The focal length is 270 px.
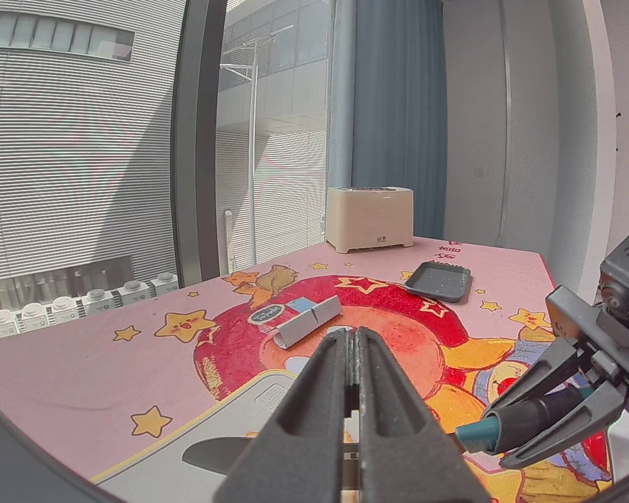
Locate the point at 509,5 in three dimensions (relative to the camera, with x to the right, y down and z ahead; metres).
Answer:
(1.909, -2.338, 1.504)

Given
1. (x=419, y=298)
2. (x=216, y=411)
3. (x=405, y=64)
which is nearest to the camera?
(x=216, y=411)

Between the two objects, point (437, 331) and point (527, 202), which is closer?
point (437, 331)

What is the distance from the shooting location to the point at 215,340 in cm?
33.8

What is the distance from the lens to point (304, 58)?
3.503ft

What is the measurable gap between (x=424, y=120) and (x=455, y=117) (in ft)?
2.775

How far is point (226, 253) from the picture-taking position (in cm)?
98.6

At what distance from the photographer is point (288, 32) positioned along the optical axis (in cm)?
95.8

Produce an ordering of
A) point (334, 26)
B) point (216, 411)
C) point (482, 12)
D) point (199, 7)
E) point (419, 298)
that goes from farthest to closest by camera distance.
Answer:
point (482, 12) → point (334, 26) → point (199, 7) → point (419, 298) → point (216, 411)

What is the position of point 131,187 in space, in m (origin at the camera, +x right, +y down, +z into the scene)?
(-0.545, -0.165, 0.703)

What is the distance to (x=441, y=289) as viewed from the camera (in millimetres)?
462

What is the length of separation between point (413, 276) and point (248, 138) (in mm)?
814

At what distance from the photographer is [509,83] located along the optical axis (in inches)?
70.78

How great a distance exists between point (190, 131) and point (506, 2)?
10.365 feet

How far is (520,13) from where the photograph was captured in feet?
4.830

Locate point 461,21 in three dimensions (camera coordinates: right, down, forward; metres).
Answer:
(1.498, -2.311, 1.859)

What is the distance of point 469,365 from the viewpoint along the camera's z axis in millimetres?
278

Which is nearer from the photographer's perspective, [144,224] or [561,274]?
[144,224]

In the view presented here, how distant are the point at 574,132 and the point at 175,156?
244.7 cm

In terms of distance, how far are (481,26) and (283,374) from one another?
10.592ft

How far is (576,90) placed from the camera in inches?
44.98

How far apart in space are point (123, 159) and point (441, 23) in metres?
3.045
